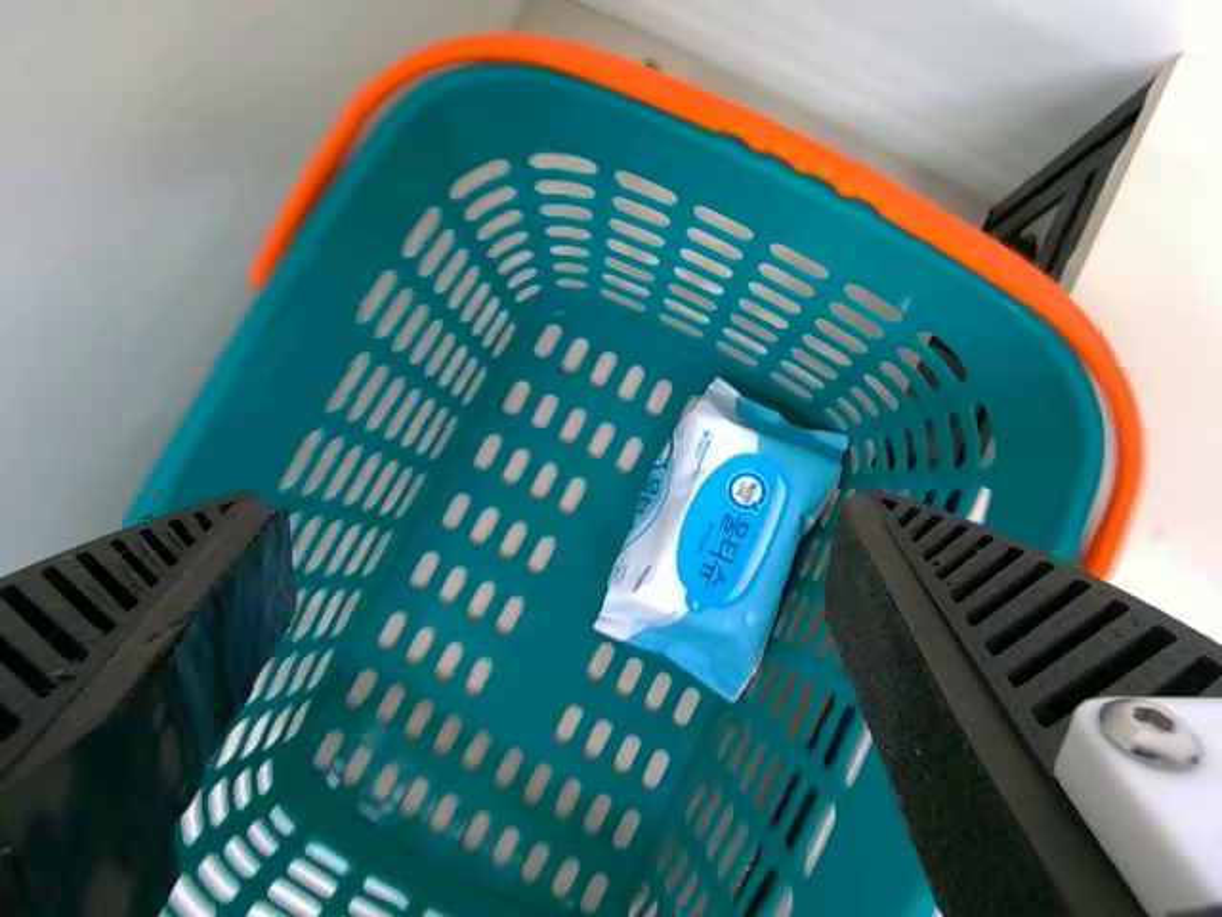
Which way, up or down in the image, would the basket at x=499, y=115 have to slide to end up at the wet wipes pack? Answer: Down
Getting the basket at x=499, y=115 to the wet wipes pack means moving it which way on screen, right or left? Answer: Right
Does the wet wipes pack measure wider than 0.1 metres? Reply YES or NO. Answer: NO
